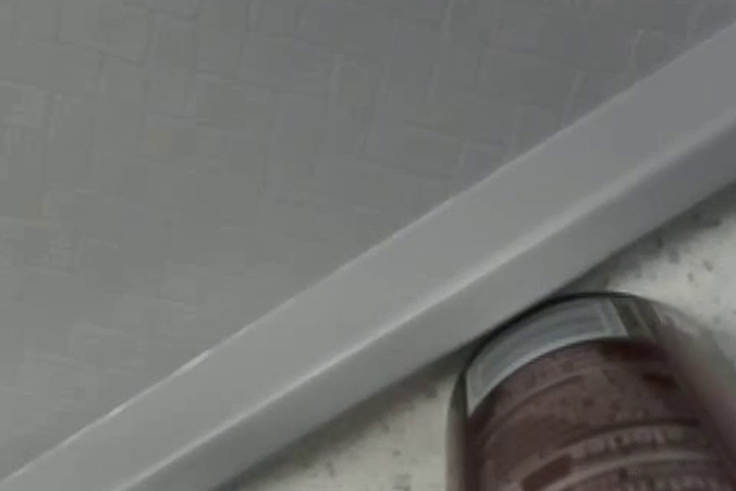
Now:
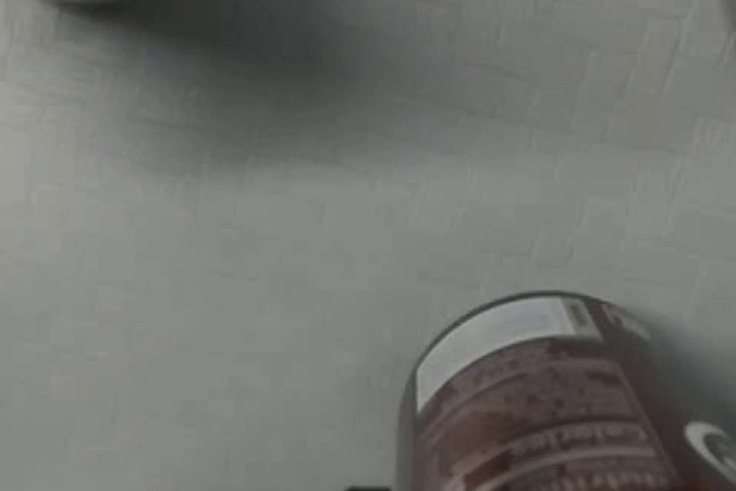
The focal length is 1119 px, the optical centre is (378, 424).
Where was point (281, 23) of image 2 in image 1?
out of view
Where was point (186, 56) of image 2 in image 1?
out of view
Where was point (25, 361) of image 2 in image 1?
out of view
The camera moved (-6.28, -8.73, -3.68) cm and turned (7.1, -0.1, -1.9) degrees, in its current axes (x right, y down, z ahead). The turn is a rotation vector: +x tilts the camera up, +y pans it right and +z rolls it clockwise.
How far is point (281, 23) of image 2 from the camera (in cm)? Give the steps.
Match in image 1: out of view, so can't triangulate
Depth ~ 21.0 cm
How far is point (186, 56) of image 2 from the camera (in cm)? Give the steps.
Match in image 1: out of view, so can't triangulate
Depth ~ 21.2 cm
